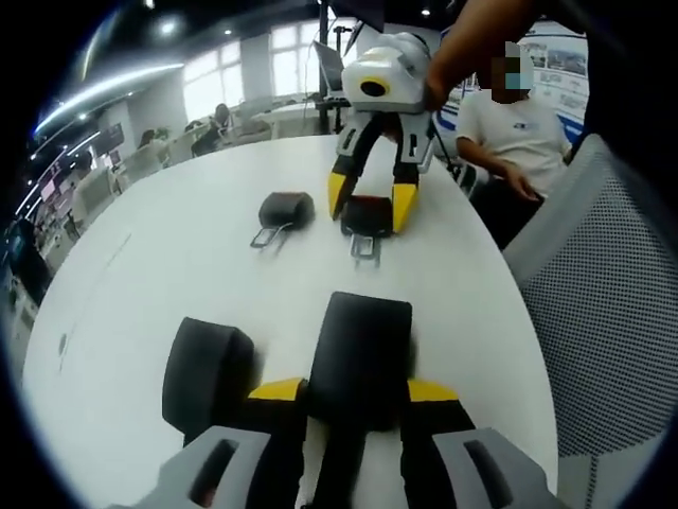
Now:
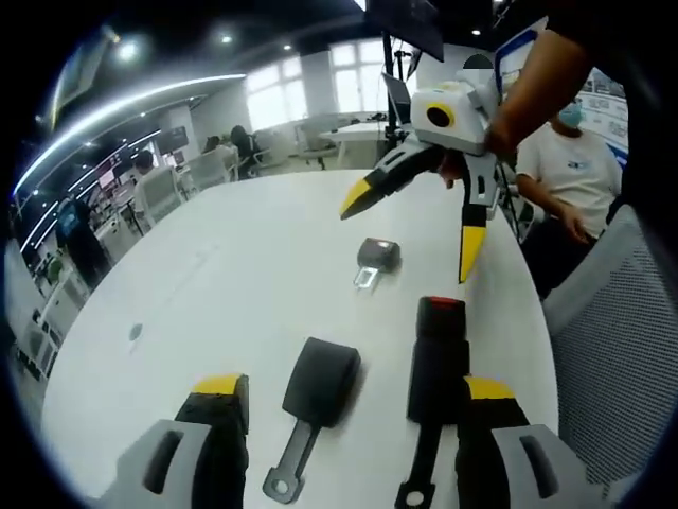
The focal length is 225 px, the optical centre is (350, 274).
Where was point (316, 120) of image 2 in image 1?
[251, 104]
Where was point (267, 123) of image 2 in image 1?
[203, 112]
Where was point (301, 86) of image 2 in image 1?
[239, 71]
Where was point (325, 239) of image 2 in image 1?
[234, 206]
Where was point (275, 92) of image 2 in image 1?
[213, 80]
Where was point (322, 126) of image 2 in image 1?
[257, 109]
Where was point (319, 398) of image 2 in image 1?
[198, 402]
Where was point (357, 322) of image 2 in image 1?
[257, 294]
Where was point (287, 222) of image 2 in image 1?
[199, 197]
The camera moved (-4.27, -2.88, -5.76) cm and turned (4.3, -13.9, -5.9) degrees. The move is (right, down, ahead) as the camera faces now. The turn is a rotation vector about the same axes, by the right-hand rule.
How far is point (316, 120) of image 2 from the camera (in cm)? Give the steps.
Match in image 1: (251, 104)
Lens distortion: too large to triangulate
Estimated depth ≈ 357.2 cm
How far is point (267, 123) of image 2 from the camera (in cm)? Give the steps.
Match in image 1: (203, 112)
Lens distortion: too large to triangulate
Estimated depth ≈ 384.0 cm
